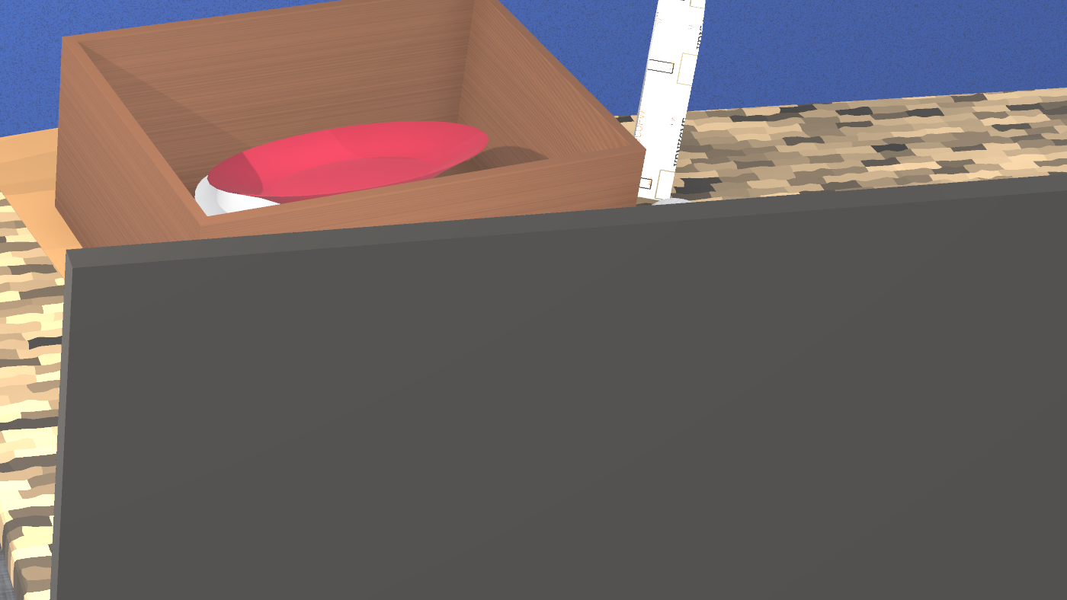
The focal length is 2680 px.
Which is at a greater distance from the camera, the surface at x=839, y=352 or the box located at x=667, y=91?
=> The box located at x=667, y=91
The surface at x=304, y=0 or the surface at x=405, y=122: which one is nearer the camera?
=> The surface at x=405, y=122
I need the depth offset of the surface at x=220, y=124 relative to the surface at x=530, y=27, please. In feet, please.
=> About -1.7ft
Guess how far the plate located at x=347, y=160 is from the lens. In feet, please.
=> About 7.8ft
